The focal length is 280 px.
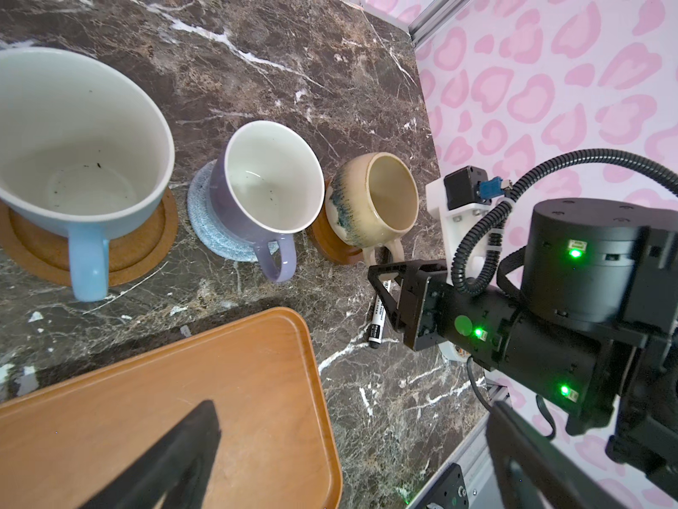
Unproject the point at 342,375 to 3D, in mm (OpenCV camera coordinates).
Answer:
(5, 140, 353)

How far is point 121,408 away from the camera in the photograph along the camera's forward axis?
0.226 meters

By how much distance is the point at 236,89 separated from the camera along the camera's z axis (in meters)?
0.325

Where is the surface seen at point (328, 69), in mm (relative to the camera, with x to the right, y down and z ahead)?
(-14, -250, 412)

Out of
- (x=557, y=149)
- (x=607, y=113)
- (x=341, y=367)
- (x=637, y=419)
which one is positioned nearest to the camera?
(x=637, y=419)

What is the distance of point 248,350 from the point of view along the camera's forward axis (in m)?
0.288

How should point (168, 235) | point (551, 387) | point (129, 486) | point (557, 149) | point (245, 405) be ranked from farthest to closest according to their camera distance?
point (557, 149) → point (245, 405) → point (168, 235) → point (551, 387) → point (129, 486)

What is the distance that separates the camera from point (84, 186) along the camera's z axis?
8.95 inches

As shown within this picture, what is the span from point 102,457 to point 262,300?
160 millimetres

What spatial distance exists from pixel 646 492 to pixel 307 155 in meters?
0.714

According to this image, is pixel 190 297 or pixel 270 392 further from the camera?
pixel 270 392

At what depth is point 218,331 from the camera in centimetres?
27.4

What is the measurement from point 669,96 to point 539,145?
0.502 feet

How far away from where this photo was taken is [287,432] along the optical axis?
298 millimetres

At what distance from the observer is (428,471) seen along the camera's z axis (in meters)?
0.417

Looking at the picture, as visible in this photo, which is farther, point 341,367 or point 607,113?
point 607,113

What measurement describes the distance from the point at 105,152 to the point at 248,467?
281 millimetres

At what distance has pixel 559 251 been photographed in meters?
0.153

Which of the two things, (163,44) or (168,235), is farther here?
(163,44)

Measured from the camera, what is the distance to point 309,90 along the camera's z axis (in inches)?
15.17

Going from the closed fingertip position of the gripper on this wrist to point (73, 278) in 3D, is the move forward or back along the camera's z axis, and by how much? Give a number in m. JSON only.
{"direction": "forward", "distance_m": 0.054}

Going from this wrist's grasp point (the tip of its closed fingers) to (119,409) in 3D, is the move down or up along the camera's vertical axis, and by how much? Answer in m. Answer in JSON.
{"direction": "down", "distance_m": 0.061}

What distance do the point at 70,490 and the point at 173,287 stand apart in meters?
0.143

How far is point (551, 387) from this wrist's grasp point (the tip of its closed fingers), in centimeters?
15.5

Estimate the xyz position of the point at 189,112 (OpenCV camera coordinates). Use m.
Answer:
(-0.149, -0.133, 0.292)

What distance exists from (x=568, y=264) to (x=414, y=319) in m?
0.116

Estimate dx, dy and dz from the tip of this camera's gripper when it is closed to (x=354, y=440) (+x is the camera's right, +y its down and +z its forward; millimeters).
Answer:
(15, 163, 255)
